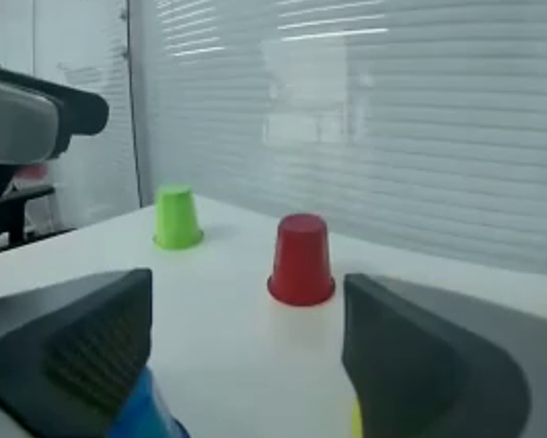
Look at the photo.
> Straight-line distance, pixel [235, 73] to the red cup @ [299, 258]? Answer in a sentence.
Measured in 3D, the distance from pixel [235, 73] to the red cup @ [299, 258] is 395 mm.
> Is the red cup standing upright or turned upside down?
The red cup is turned upside down.
> How much distance separates the camera from pixel [297, 64]? Answer in a sentence.
Pixel [297, 64] is at a depth of 467 mm.
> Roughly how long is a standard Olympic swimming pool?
An Olympic swimming pool is 50 metres long.
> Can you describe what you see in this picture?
A white table holds a green cup and a red cup, with blue and yellow objects partly visible near dark gripper fingers and white blinds behind glass in the background.
> which is deeper pixel [369, 95] or the red cup @ [299, 258]
Answer in a sentence.
Between the red cup @ [299, 258] and pixel [369, 95], the one that lies farther from the camera is pixel [369, 95].
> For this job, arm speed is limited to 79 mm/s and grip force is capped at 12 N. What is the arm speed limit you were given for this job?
The arm speed limit is 79 mm/s.
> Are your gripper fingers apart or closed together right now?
My gripper is open, with its fingers apart.
